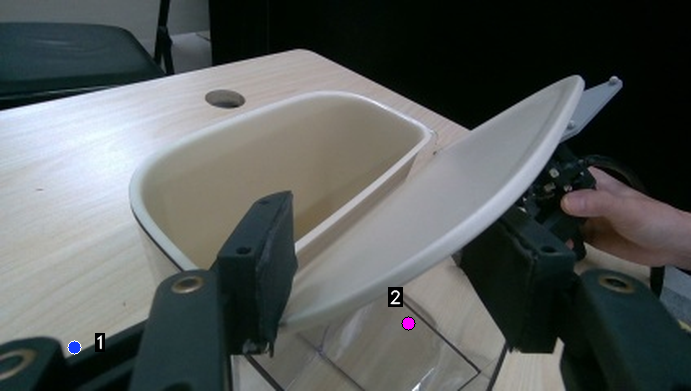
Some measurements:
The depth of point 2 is 26.8 centimetres.
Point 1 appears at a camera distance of 20.8 centimetres.
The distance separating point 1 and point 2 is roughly 21.7 centimetres.
